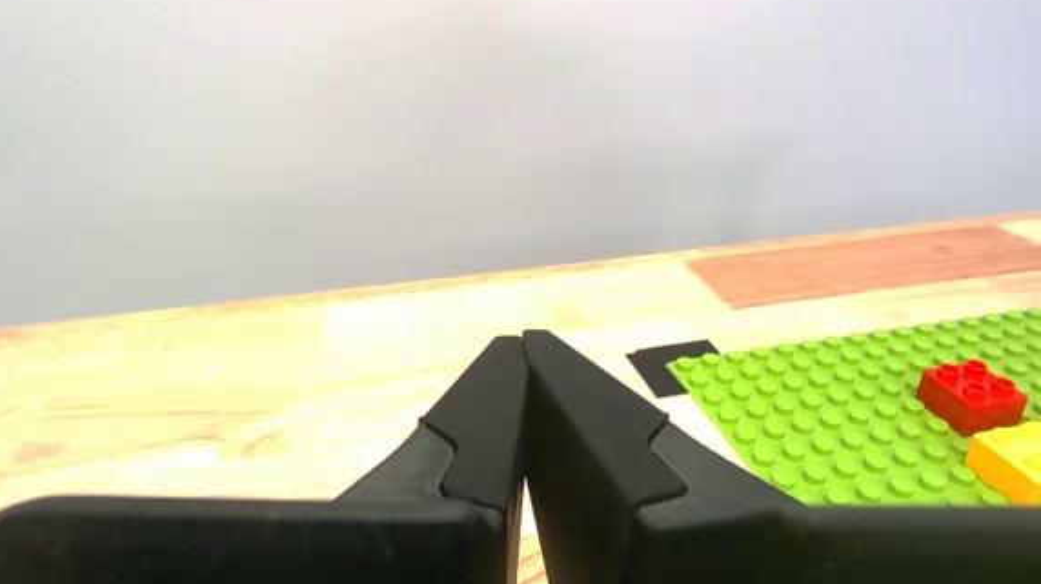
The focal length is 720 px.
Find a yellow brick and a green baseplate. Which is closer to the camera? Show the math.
Yellow brick: at (1001, 453), depth ≈ 31.4 cm
Green baseplate: at (828, 421), depth ≈ 36.1 cm
Comparison: 31.4 < 36.1
Answer: yellow brick
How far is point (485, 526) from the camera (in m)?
0.035
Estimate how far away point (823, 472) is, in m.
0.329
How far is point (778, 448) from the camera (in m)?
0.345
